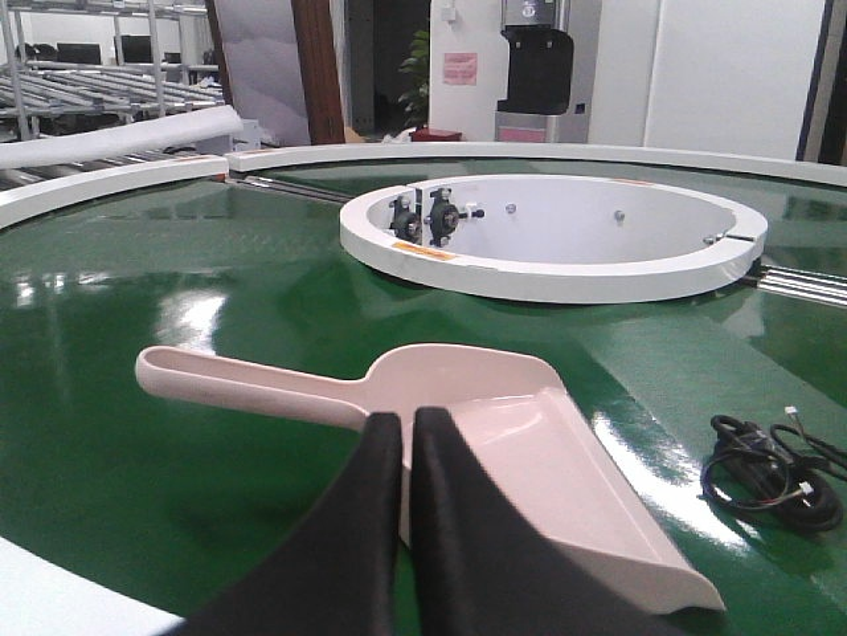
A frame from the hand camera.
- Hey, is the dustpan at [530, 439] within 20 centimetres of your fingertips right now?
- No.
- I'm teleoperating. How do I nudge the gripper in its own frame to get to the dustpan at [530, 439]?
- 8.9 centimetres to the right, then 18.5 centimetres down, then 27.2 centimetres forward.
